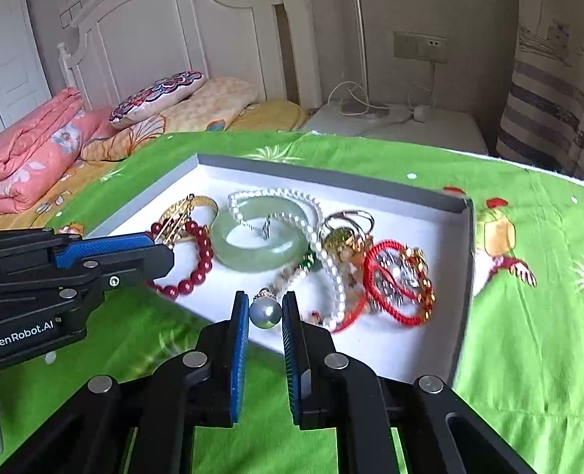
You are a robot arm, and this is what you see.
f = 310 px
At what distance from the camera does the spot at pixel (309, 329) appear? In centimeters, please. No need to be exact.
Close to 10 centimeters.
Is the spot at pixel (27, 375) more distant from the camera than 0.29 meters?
No.
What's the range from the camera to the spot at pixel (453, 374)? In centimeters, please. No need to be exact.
It's 12 centimeters away.
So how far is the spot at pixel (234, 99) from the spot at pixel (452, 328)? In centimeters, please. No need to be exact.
approx 98 centimeters
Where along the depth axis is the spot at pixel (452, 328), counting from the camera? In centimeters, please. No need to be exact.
About 16 centimeters from the camera.
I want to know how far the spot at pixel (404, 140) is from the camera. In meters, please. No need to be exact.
The depth is 0.69 meters.
